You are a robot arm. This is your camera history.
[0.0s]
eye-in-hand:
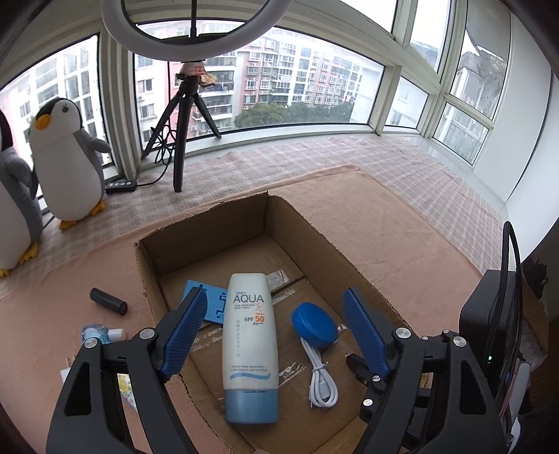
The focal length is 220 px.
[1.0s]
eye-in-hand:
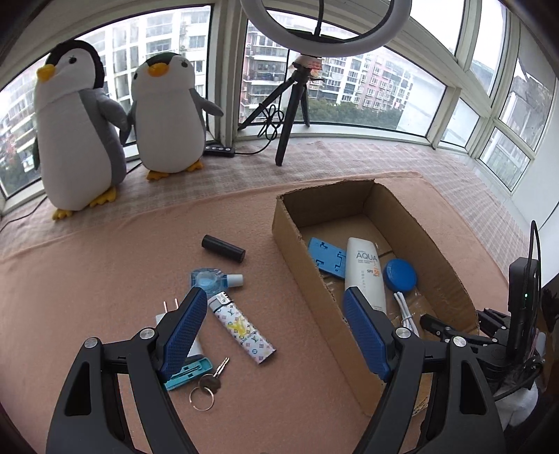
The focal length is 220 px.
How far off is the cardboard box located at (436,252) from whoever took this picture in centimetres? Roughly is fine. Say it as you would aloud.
Twenty-one centimetres

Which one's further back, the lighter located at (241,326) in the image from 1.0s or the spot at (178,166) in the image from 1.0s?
The spot at (178,166) in the image from 1.0s

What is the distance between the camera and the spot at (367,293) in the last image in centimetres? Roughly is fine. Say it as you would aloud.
Nineteen centimetres

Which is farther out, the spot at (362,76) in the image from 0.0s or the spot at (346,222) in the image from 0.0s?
The spot at (362,76) in the image from 0.0s

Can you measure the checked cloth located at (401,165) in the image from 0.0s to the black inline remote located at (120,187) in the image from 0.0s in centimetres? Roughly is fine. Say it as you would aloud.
Seventy-four centimetres

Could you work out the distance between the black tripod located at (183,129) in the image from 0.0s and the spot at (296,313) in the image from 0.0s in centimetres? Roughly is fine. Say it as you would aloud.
Thirty-one centimetres

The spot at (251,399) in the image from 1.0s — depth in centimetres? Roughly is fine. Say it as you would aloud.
Fifteen centimetres

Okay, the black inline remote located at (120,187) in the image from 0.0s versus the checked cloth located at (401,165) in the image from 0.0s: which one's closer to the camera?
The black inline remote

